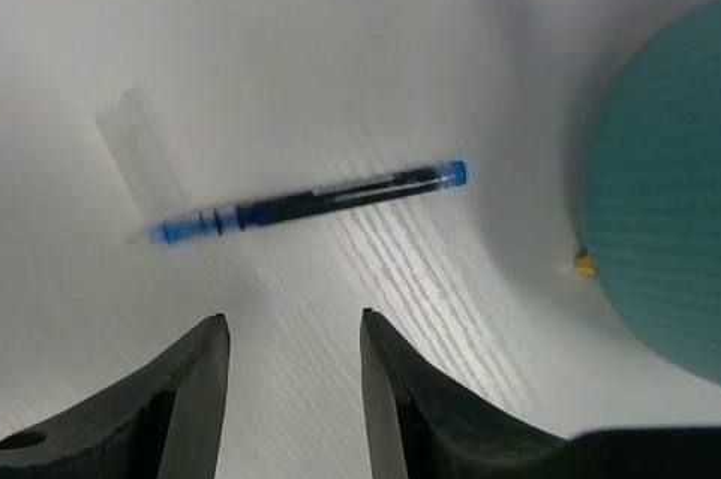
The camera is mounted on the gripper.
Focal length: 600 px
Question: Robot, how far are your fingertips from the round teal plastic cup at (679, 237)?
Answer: I'd put it at 4.4 in.

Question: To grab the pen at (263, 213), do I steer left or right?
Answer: Should be left.

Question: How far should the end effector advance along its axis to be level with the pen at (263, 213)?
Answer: 2.3 in ahead.

